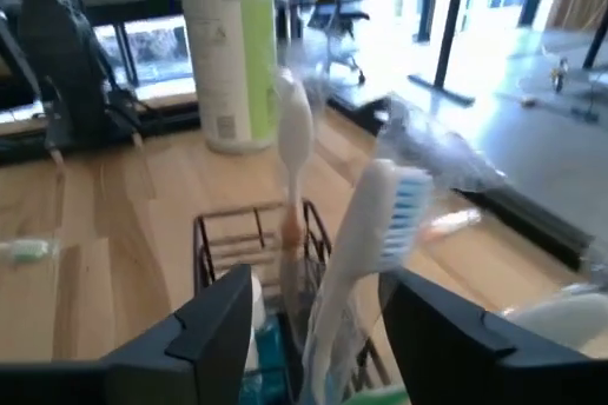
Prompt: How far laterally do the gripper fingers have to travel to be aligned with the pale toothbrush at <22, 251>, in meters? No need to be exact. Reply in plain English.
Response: The left-right offset of the pale toothbrush at <22, 251> with respect to the end effector is 0.26 m to the left.

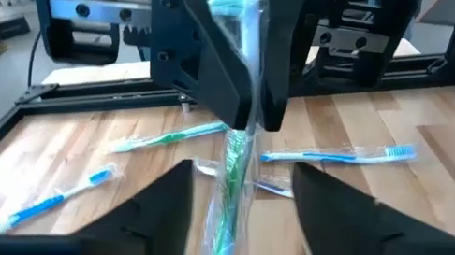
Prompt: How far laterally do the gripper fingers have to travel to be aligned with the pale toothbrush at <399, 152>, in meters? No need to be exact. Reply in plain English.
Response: The left-right offset of the pale toothbrush at <399, 152> with respect to the end effector is 0.21 m to the right.

